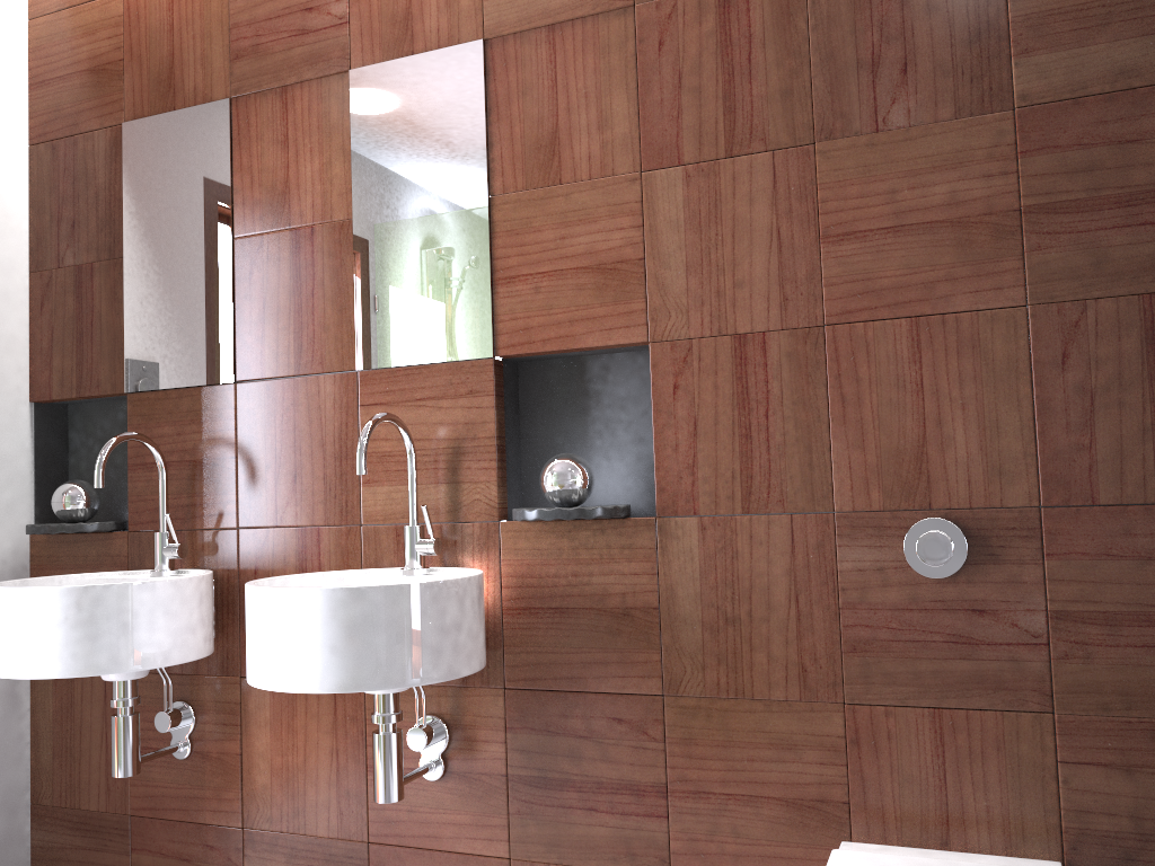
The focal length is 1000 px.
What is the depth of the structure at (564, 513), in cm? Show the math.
Edges: (511, 515), (631, 511)
Physical size ~ 22.3 cm
Apparent size = sqrt((631 - 511)**2 + (515 - 511)**2) = 120 px
Distance = focal length * physical size / apparent size = 1000 * 22.3 / 120 = 185.8 cm
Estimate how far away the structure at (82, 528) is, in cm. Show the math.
Edges: (25, 529), (127, 525)
Physical size ~ 23.8 cm
Apparent size = sqrt((127 - 25)**2 + (529 - 525)**2) = 102 px
Distance = focal length * physical size / apparent size = 1000 * 23.8 / 102 = 233.3 cm
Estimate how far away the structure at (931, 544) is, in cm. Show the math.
Edges: (903, 548), (968, 548)
Physical size ~ 10.4 cm
Apparent size = 968 - 903 = 65 px
Distance = focal length * physical size / apparent size = 1000 * 10.4 / 65 = 160.0 cm
